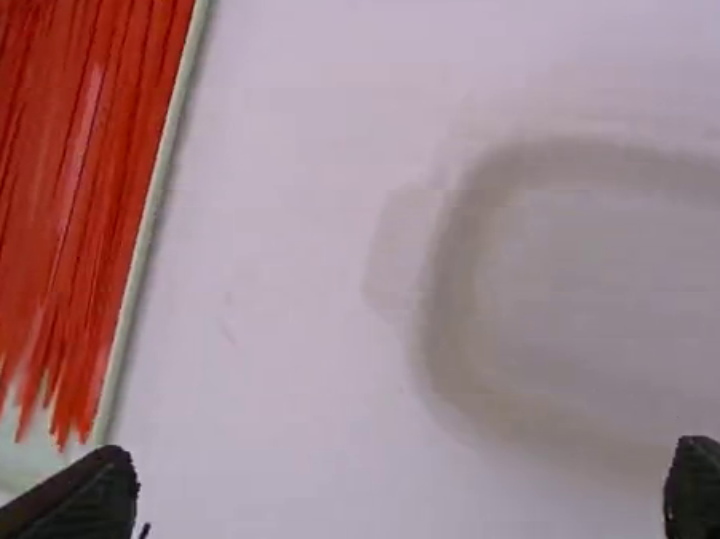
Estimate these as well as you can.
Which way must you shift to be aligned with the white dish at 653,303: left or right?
right
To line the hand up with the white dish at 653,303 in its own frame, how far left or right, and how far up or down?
right 11.3 cm, then down 7.2 cm
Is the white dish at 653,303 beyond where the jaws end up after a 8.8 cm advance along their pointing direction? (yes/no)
yes
